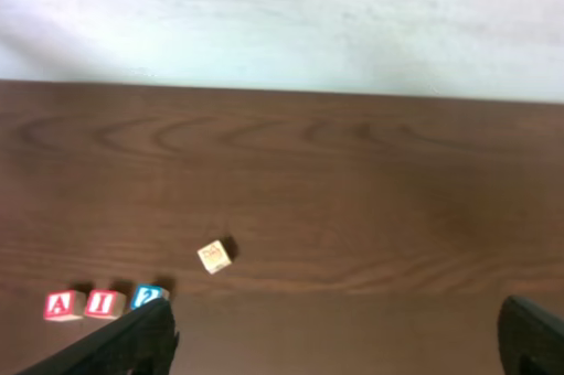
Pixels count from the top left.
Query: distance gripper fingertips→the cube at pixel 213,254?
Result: 40.8 centimeters
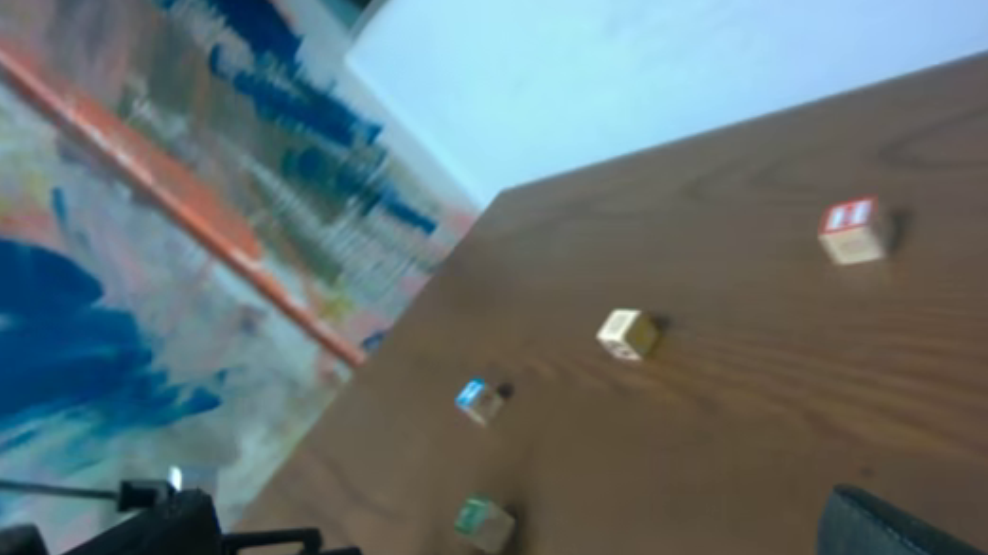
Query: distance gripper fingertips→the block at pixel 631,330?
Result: 40.8 centimeters
